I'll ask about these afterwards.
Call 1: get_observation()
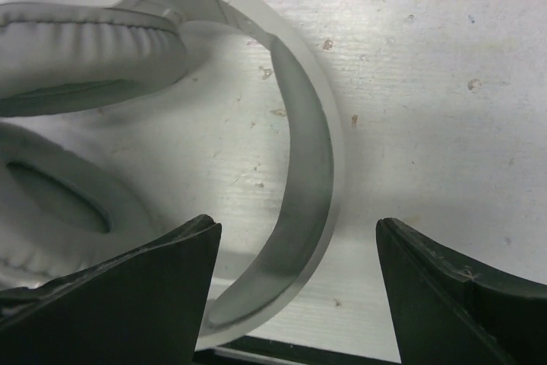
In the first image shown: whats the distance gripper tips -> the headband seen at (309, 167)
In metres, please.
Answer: 0.027 m
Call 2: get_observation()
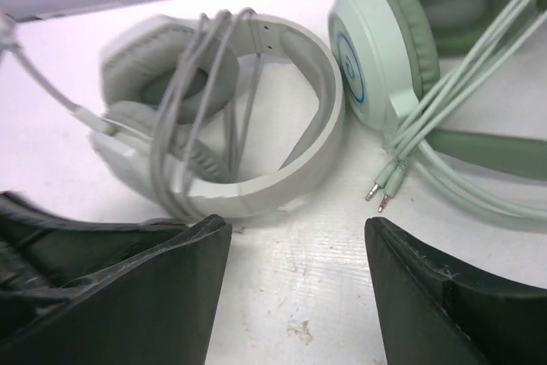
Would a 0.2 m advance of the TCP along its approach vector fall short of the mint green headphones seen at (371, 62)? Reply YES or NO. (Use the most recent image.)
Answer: NO
